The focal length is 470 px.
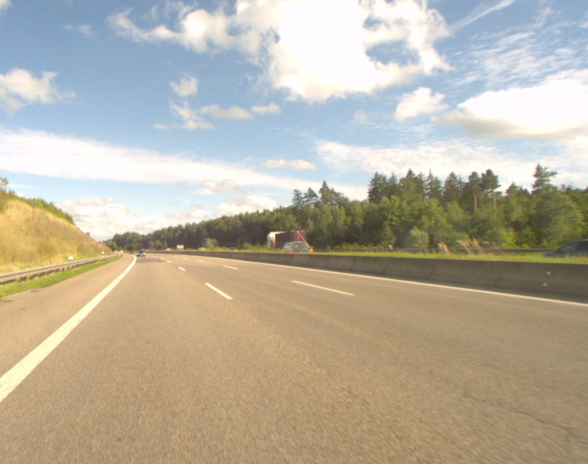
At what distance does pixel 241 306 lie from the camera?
1280cm

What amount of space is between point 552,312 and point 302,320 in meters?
5.22

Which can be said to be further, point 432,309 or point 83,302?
point 83,302

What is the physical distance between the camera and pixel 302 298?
1438 cm

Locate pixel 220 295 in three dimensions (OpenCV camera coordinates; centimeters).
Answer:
(-249, 207, 1542)

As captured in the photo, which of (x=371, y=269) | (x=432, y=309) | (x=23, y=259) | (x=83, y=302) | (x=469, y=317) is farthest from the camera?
(x=23, y=259)

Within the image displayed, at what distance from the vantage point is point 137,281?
70.8 feet

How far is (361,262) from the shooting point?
2624 centimetres

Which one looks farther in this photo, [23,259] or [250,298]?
[23,259]

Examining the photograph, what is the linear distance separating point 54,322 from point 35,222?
1938 inches

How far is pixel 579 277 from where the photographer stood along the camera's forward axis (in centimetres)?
1448

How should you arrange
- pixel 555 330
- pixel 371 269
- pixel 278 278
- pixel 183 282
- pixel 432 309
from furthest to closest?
pixel 371 269, pixel 278 278, pixel 183 282, pixel 432 309, pixel 555 330

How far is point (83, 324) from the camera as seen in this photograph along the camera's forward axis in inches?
376

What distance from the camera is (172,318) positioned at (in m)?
10.5

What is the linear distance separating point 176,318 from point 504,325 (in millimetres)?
6308

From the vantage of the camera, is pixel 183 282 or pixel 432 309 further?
pixel 183 282

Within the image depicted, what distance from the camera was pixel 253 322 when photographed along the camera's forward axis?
10252 mm

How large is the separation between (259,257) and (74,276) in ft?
78.4

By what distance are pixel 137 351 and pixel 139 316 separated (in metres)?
3.82

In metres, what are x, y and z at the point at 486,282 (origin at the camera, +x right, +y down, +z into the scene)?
(5.66, 1.65, 17.43)

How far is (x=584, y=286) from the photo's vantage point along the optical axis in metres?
14.3

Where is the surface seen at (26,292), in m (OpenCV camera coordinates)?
(-10.09, 2.28, 15.85)

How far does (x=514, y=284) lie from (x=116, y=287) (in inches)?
531
